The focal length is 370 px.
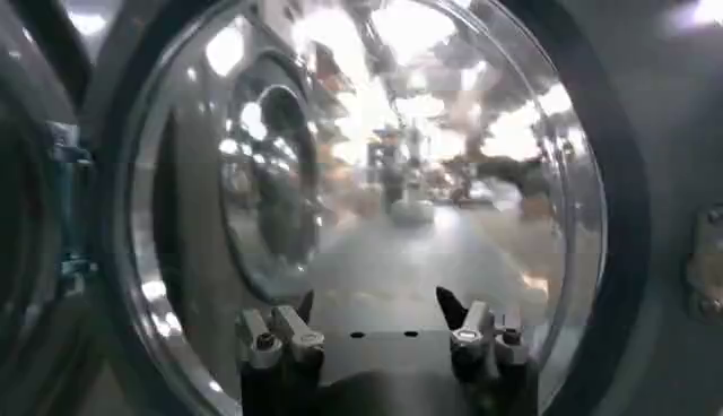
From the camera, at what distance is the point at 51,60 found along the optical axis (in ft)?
1.144

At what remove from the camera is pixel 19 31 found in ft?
1.080
